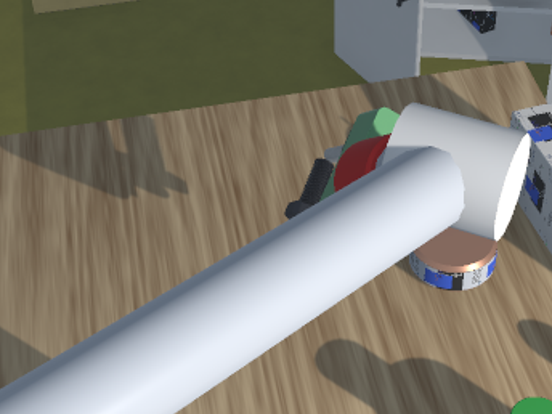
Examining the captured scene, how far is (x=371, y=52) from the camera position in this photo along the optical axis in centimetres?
275.1

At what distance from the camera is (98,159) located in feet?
4.147

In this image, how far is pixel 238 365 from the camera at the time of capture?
0.665 meters

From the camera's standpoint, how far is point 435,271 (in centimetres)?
108.9

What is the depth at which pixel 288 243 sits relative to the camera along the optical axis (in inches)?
27.58

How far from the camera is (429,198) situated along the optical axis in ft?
2.521
